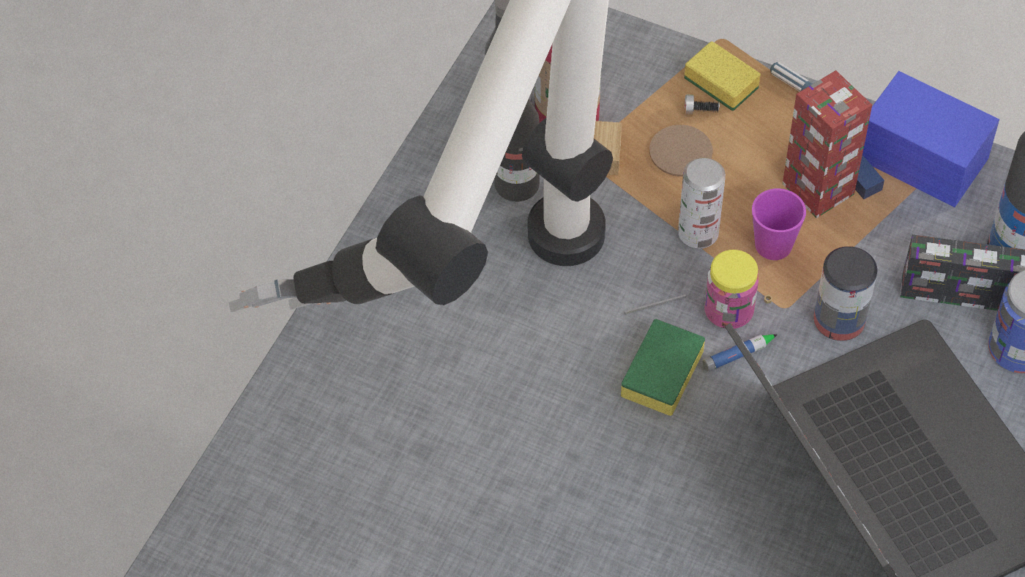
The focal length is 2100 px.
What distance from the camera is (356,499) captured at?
254.7cm

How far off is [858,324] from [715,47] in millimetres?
481

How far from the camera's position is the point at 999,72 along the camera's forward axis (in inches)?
145.47

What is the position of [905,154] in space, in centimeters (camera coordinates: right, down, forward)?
(51.4, -17.5, 275.6)

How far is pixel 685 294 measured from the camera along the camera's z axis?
8.860 feet

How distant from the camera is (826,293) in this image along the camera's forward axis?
259.6 centimetres

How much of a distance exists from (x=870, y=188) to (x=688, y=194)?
0.276 metres

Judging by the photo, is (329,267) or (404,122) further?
(404,122)

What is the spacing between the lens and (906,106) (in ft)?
9.058

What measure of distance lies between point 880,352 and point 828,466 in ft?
0.592

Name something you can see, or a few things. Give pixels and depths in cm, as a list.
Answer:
- laptop (911, 455): 255.6 cm
- marker (735, 353): 263.7 cm

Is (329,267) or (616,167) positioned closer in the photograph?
(329,267)

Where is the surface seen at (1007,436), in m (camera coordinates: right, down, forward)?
(0.605, 0.180, 2.570)

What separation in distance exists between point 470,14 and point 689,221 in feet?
3.938

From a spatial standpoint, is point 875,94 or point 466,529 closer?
point 466,529

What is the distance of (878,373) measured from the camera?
8.600 ft

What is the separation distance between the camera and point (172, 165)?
3.605 meters

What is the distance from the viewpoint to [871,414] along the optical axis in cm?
258.9
